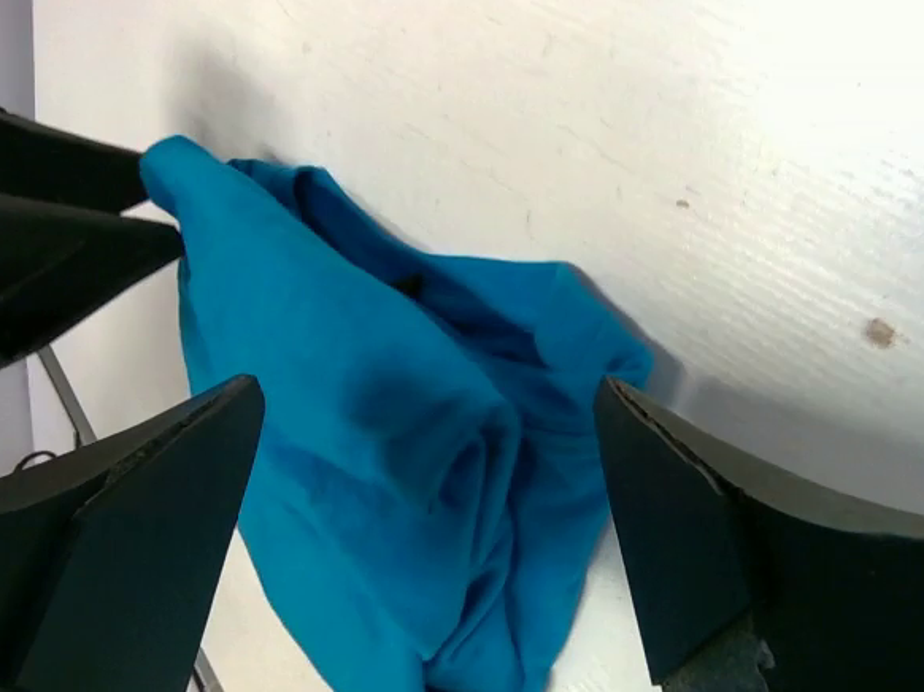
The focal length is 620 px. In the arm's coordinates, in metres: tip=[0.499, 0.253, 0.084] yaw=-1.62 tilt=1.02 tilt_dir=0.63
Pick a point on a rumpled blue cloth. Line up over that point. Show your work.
Rumpled blue cloth: pixel (375, 438)
Spot straight below the gripper: (568, 355)
Gap right in the picture ~ -0.024 m
Gap up in the picture ~ -0.019 m
Picture right, in the arm's axes = (cos(yaw), sin(yaw)) = (cos(-1.62), sin(-1.62)) = (-0.049, -0.999)
Picture up, in the arm's axes = (-sin(yaw), cos(yaw)) = (0.999, -0.049)
Move = gap right * picture right + gap up * picture up = -0.024 * (-0.049, -0.999) + (-0.019) * (0.999, -0.049) = (-0.018, 0.025) m
Goal = tip + move = (0.499, 0.253) + (-0.018, 0.025) = (0.481, 0.278) m
Length of the move = sqrt((-0.018)**2 + 0.025**2) = 0.031 m
Already lined up (within 0.02 m)? 0.031 >= 0.02, so no
